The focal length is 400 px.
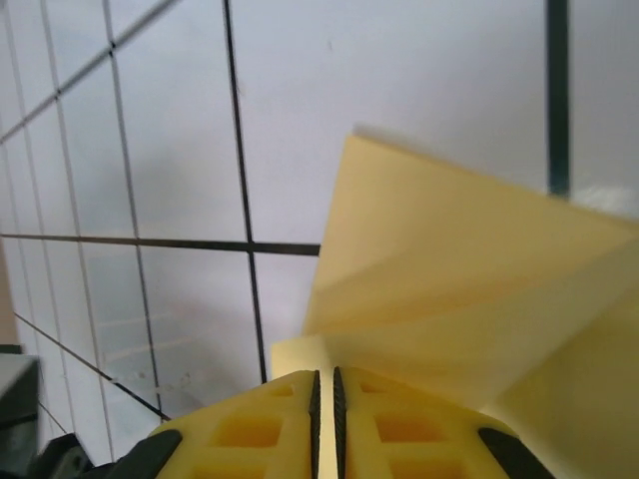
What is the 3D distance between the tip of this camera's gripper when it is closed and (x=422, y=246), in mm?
41

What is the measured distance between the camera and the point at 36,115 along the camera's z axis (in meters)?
0.31

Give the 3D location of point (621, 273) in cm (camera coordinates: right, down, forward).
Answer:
(5.5, 0.6, 7.1)

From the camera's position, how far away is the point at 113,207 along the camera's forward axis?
22.9 cm

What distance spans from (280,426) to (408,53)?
8.5 cm

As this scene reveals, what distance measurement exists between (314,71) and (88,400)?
33.9 cm

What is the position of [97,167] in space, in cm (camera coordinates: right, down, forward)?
(-13.4, -4.6, 23.7)

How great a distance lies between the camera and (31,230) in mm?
378

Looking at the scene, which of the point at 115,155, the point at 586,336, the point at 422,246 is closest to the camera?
the point at 586,336

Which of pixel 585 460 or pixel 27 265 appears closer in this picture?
pixel 585 460

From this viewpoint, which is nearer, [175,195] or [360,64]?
[360,64]

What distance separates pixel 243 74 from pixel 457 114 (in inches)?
3.12

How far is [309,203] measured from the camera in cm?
12.2

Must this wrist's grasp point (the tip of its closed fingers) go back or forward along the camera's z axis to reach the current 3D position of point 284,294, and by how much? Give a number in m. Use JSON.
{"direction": "forward", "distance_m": 0.043}

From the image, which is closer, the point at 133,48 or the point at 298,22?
the point at 298,22

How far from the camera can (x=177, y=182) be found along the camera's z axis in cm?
17.5

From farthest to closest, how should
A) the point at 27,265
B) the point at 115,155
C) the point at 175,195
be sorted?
the point at 27,265
the point at 115,155
the point at 175,195

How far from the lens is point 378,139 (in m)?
0.10

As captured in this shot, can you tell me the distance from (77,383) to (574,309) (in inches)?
15.25

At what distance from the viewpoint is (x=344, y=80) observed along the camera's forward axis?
106 mm

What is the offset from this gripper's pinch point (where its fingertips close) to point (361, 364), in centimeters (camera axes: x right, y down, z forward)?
(1.0, 0.0, 1.9)

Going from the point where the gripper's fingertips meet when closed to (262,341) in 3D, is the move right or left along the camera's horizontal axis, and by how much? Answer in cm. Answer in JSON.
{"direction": "left", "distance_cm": 2.4}

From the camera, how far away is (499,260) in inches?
3.37

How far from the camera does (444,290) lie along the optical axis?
95 mm

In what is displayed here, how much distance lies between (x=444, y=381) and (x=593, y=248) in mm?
45

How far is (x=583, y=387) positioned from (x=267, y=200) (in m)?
0.10

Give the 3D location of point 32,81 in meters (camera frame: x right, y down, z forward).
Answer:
(-0.224, -0.127, 0.305)
